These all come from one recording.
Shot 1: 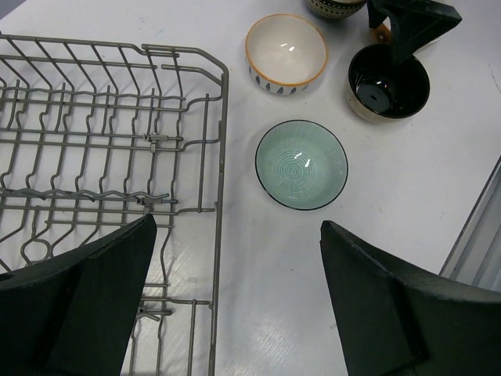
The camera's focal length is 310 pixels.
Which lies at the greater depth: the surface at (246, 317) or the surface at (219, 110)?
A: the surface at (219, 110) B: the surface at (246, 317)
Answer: A: the surface at (219, 110)
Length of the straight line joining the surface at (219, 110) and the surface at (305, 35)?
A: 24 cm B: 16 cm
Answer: B: 16 cm
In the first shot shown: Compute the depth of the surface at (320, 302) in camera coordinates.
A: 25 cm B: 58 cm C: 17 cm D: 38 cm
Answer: D: 38 cm
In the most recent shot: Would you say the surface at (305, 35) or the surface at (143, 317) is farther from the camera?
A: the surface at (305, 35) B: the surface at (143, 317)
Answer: A: the surface at (305, 35)
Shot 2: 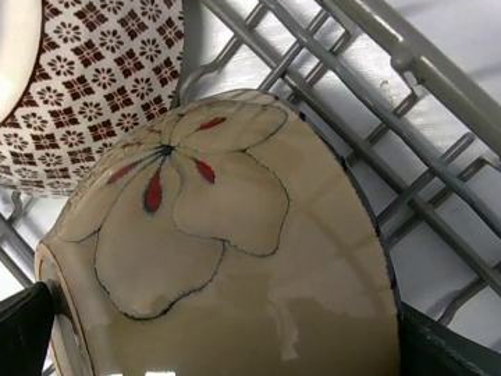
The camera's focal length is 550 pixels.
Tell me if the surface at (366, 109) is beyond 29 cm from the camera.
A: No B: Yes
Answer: A: No
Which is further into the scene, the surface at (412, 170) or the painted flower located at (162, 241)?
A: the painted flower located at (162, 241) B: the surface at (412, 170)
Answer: B: the surface at (412, 170)
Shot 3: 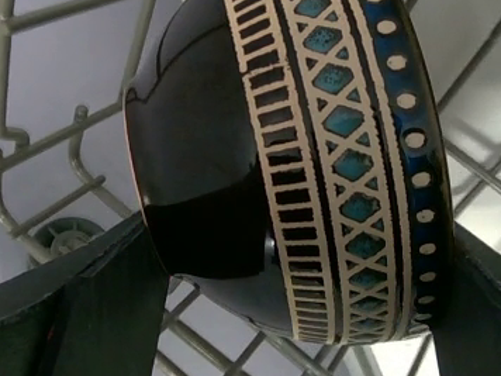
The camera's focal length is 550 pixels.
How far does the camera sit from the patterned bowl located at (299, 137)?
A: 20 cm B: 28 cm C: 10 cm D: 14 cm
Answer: C: 10 cm
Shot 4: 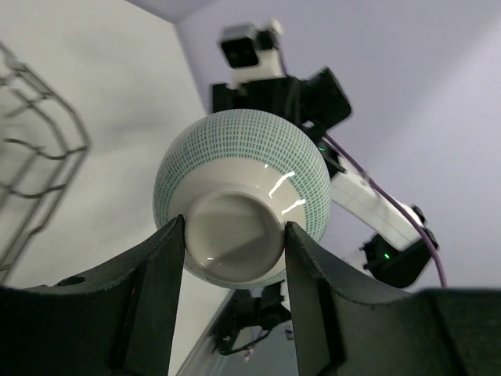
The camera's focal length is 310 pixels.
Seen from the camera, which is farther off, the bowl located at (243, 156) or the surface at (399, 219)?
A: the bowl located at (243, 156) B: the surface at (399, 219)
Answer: B: the surface at (399, 219)
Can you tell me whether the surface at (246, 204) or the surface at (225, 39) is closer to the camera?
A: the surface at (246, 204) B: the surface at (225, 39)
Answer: A: the surface at (246, 204)
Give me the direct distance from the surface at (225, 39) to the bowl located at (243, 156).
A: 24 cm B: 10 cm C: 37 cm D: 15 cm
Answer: A: 24 cm
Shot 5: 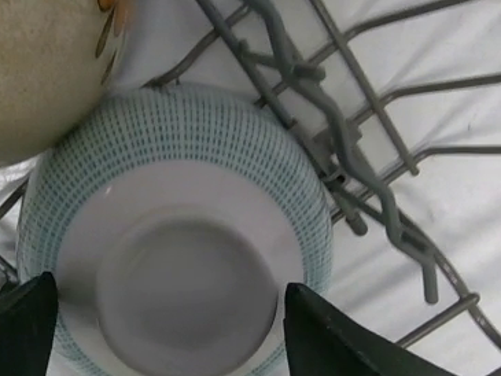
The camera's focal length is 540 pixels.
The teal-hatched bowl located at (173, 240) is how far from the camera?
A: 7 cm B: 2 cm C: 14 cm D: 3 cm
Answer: C: 14 cm
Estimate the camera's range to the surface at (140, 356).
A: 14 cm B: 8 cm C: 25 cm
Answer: A: 14 cm
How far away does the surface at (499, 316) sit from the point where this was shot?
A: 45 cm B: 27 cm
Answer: B: 27 cm
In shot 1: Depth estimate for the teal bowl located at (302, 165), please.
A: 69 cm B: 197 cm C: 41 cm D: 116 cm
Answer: C: 41 cm
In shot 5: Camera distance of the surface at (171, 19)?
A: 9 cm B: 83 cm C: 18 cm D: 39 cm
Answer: C: 18 cm
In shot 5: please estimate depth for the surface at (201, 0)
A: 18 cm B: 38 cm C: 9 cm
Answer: A: 18 cm
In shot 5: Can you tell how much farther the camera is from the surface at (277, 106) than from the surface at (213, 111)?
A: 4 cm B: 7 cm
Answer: A: 4 cm
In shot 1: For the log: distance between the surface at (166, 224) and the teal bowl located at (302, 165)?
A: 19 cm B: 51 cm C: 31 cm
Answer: A: 19 cm
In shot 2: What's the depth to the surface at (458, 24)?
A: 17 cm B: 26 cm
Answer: A: 17 cm
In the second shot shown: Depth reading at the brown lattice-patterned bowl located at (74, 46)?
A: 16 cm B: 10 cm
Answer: A: 16 cm
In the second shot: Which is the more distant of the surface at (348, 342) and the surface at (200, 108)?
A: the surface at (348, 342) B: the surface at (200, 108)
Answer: B: the surface at (200, 108)
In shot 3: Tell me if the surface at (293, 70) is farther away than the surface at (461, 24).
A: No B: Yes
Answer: A: No
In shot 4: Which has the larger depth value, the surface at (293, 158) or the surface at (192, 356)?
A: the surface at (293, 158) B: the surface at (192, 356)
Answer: B: the surface at (192, 356)
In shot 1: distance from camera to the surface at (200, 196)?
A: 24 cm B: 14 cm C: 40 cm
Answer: C: 40 cm
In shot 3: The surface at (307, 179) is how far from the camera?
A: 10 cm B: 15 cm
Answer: A: 10 cm
